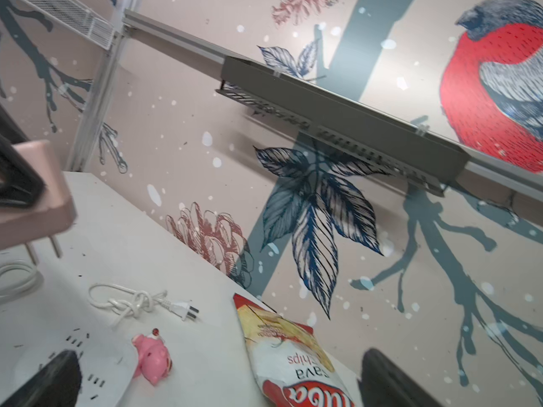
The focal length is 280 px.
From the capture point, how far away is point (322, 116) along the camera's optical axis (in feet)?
1.50

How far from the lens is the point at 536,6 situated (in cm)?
54.3

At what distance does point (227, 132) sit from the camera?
0.67m

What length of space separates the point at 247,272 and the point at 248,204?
14.9 centimetres

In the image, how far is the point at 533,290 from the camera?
551 mm

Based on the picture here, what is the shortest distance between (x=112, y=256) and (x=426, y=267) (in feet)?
1.90

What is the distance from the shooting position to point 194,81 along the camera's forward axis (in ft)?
2.26

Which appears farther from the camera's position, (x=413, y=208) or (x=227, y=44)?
(x=227, y=44)

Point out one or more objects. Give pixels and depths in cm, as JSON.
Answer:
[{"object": "pink plug", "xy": [11, 229], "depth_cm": 12.1}]

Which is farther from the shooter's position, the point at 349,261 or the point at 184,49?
the point at 184,49

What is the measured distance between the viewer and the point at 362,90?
0.61 m

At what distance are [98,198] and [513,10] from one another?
2.869ft

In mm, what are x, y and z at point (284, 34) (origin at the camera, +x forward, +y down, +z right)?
(637, -348, 24)

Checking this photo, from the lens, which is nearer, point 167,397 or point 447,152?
point 167,397

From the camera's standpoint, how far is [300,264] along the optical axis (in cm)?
64.2

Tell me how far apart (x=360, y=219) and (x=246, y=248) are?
0.25 metres

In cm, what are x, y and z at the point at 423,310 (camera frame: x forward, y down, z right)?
(59.1, 18.7, 27.3)

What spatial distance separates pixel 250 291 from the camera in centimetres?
66.2
